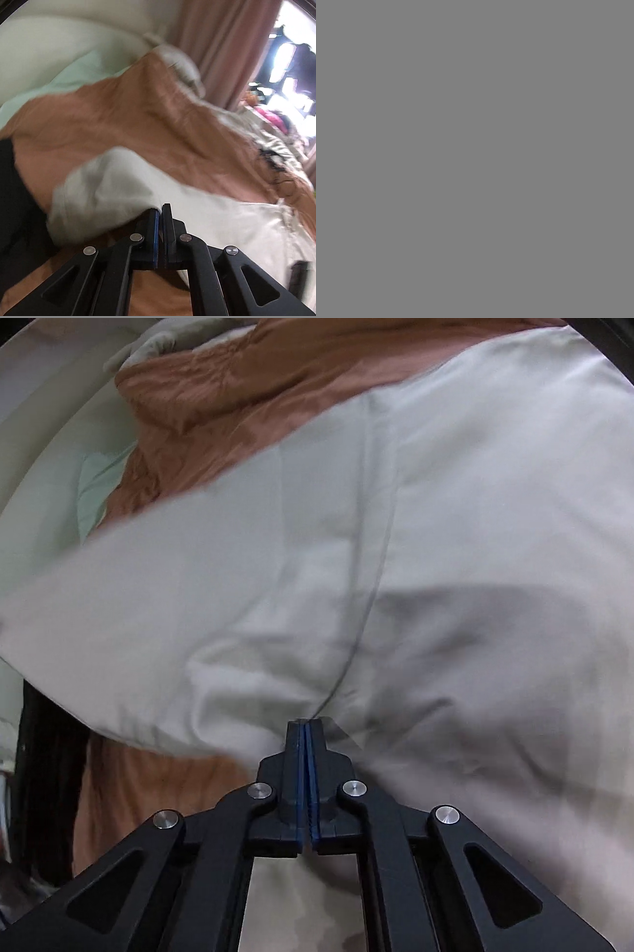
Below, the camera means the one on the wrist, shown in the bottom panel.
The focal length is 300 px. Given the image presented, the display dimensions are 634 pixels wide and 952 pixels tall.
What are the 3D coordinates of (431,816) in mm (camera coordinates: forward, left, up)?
(66, -31, -47)

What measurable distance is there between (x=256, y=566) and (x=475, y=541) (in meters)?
0.12

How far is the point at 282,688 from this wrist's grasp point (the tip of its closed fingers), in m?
0.02

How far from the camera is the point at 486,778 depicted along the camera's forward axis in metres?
0.09

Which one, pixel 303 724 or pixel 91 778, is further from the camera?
pixel 91 778

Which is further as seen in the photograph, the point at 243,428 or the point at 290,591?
the point at 243,428

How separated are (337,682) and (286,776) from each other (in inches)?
2.09

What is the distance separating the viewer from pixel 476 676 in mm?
97

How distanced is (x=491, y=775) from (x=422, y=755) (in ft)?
0.09

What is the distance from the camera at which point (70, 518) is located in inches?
22.03

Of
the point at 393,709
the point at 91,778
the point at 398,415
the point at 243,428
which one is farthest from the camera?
the point at 243,428

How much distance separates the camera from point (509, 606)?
0.321 feet

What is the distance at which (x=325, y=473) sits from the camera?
176 millimetres

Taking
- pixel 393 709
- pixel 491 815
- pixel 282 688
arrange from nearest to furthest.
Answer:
pixel 491 815 → pixel 393 709 → pixel 282 688

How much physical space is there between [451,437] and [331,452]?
0.268ft

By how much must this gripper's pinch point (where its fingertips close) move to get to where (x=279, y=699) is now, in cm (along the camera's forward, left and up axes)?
(0.8, 0.9, 1.6)

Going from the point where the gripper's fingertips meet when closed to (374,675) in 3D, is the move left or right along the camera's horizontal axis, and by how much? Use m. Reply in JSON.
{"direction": "right", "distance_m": 0.031}

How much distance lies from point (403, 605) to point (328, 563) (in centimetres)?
4.7

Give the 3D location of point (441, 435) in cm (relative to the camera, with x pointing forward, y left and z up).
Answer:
(13.8, -7.4, 11.6)

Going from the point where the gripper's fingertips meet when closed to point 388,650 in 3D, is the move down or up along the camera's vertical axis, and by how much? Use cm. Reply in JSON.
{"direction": "up", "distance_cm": 3.9}

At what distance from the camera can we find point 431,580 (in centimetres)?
11.8

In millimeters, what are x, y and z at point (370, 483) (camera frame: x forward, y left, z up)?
(152, -30, 84)

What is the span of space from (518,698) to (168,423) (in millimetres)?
674

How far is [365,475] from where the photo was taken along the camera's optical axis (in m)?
0.16

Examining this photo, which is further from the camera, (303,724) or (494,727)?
(303,724)

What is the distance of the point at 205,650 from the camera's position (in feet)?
0.52

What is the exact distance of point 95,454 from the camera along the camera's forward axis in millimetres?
579
